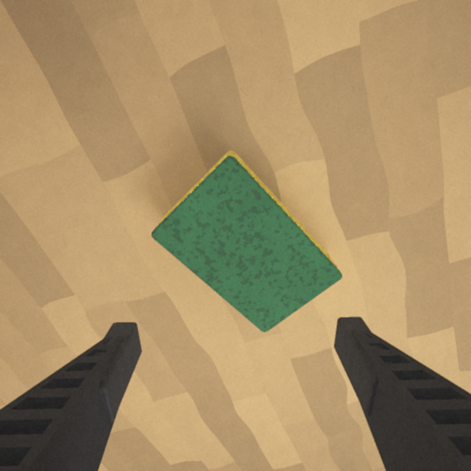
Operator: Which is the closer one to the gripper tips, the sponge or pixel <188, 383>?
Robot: sponge
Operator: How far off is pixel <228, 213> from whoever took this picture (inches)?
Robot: 6.0
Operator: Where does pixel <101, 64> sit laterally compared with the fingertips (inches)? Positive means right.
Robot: -2.9
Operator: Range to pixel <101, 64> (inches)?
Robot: 6.0
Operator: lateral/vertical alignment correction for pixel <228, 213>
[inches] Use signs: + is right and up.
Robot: [-0.2, 1.3]
